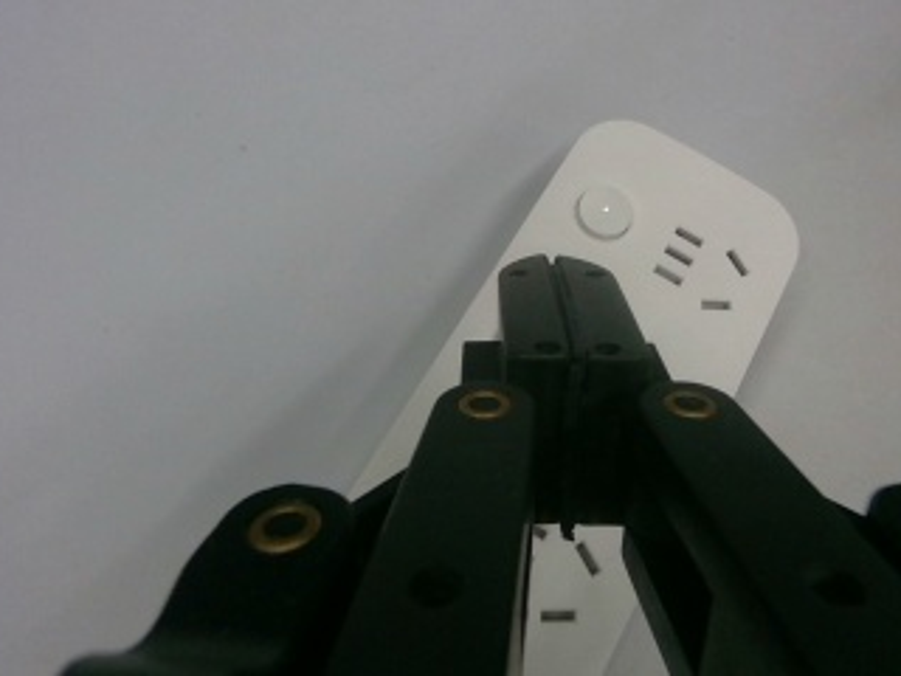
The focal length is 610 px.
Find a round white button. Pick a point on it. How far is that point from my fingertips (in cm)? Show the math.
Where the fingertips would meet: pixel (536, 311), depth ≈ 10.8 cm
Round white button: pixel (603, 204), depth ≈ 16.2 cm
Forward = object depth − fingertip depth = 16.2 − 10.8 = 5.4 cm
Right of the fingertips ≈ 2.0 cm
Down from the fingertips ≈ -3.1 cm
Total distance = √(forward² + right² + down²) = √(5.4² + 2.0² + (-3.1)²) = 6.5 cm
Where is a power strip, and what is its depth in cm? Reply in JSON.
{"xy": [643, 209], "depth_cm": 16.4}
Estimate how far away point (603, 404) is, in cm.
8.1
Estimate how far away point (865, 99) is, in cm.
22.0
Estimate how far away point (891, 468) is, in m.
0.182
